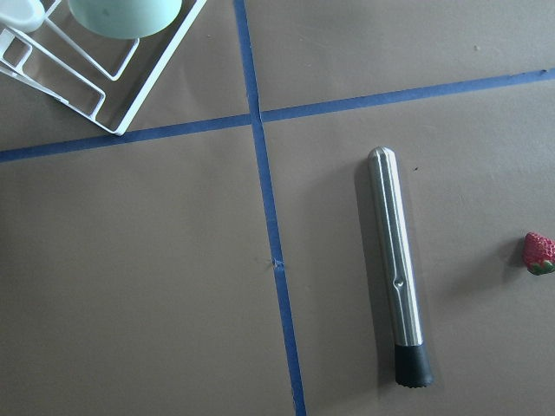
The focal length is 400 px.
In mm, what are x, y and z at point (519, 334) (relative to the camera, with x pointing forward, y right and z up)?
(366, 220, -113)

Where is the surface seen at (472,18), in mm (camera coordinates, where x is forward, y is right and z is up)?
(362, 175, 173)

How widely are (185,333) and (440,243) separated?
24.4cm

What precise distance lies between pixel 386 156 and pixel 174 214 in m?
0.193

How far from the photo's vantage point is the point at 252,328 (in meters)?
0.364

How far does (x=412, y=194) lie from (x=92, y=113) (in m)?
0.294

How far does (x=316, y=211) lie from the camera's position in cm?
36.4

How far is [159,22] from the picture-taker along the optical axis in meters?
0.269

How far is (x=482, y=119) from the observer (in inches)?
14.32

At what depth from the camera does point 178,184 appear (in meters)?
0.362

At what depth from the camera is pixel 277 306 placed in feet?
1.194

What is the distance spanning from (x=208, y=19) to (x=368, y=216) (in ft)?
0.746

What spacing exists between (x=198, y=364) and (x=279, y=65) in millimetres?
279

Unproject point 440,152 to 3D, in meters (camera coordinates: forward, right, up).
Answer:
(0.364, 0.146, 0.053)

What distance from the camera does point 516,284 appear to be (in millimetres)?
366

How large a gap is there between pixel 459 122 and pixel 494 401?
257 mm

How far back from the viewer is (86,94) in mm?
358

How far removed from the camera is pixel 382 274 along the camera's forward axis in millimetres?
364
